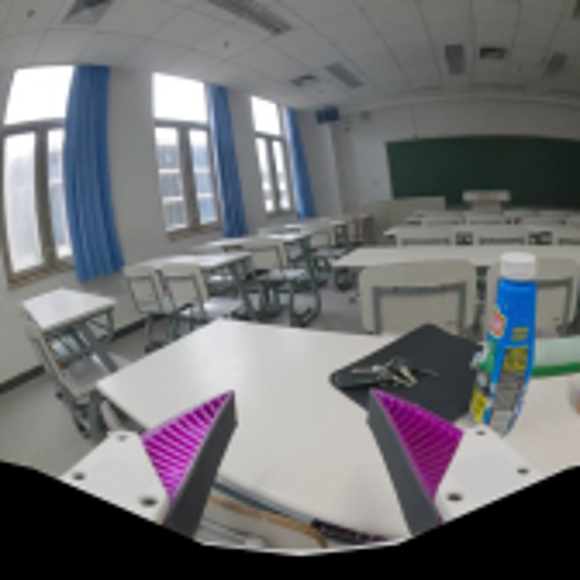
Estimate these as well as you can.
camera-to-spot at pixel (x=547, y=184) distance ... 409 centimeters
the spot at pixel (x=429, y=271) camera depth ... 102 centimeters
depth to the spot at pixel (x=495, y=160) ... 454 centimeters
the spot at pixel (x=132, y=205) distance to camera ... 289 centimeters
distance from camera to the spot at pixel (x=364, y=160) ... 591 centimeters
